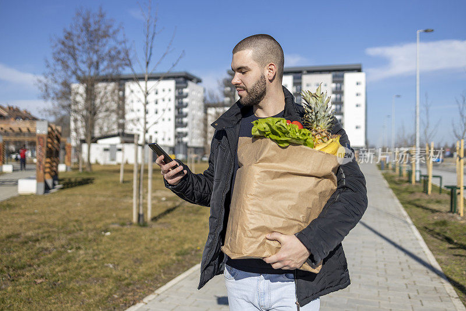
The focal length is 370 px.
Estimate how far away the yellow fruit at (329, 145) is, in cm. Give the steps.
Edge pixels: (315, 149), (339, 135)
Actual size ≈ 13.3 cm
Apparent size = √((339 − 315)² + (149 − 135)²) = 28 px
Distance from the camera = focal length × actual size / apparent size = 370 × 13.3 / 28 = 175.8 cm
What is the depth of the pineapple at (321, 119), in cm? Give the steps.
Edge pixels: (308, 90), (322, 145)
Actual size ≈ 29.4 cm
Apparent size = √((322 − 308)² + (145 − 90)²) = 57 px
Distance from the camera = focal length × actual size / apparent size = 370 × 29.4 / 57 = 190.8 cm
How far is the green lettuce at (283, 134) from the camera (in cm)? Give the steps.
Edge pixels: (251, 131), (311, 134)
Actual size ≈ 27.2 cm
Apparent size = √((311 − 251)² + (134 − 131)²) = 60 px
Distance from the camera = focal length × actual size / apparent size = 370 × 27.2 / 60 = 167.7 cm
